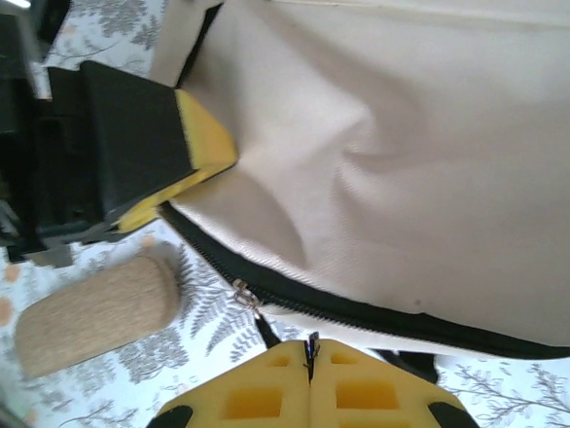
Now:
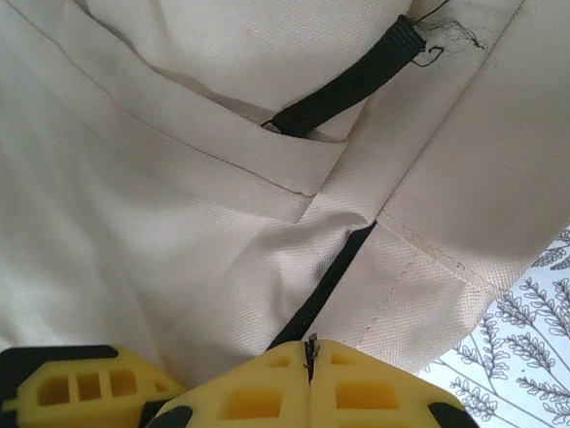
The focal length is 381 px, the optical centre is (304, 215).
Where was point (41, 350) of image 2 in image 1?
moved
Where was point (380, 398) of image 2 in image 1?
on the gripper
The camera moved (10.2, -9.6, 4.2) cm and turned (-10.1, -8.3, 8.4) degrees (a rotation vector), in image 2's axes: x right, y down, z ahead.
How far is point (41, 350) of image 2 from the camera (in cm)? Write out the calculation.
In image 1: it moved, so can't triangulate
Depth ~ 13.0 cm
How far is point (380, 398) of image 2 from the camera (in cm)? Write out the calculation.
In image 1: it moves with the camera, so can't triangulate
Depth ~ 7.3 cm
